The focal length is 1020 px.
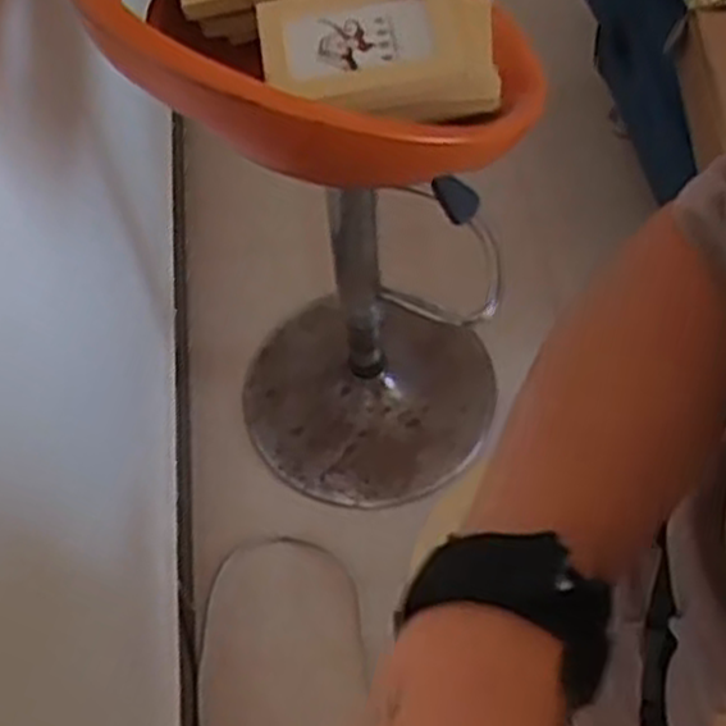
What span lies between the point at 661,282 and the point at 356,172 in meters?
0.562

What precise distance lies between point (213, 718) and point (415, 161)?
901 millimetres

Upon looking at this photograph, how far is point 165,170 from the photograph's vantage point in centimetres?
151.9

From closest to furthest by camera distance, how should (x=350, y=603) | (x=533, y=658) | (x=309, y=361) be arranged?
1. (x=533, y=658)
2. (x=350, y=603)
3. (x=309, y=361)

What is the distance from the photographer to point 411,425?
1.488m

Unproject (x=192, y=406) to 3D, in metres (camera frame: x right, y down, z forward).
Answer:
(-0.239, 0.060, 1.441)

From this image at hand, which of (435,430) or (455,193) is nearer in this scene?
(455,193)

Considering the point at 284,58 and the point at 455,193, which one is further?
the point at 455,193

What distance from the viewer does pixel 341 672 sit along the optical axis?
1.437 meters

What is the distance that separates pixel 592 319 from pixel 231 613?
1188 millimetres

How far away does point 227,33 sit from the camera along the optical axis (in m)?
0.943

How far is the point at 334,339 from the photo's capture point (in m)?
1.591

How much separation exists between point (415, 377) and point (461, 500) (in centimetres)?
68.0

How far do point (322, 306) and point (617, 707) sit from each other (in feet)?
3.918

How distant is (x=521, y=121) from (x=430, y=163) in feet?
0.313

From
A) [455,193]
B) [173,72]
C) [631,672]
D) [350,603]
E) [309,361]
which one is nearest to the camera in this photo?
[631,672]

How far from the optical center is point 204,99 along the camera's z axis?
0.765m

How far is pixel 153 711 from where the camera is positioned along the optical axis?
1.059 meters

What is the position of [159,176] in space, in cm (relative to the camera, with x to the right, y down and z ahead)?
(-29.8, -27.4, 148.2)

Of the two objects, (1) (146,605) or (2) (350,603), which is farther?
(2) (350,603)

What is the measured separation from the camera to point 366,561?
145.4 cm

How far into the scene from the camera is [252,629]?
144.0cm

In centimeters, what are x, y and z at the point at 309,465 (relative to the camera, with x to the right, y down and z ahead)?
(-7.8, 14.9, 150.5)
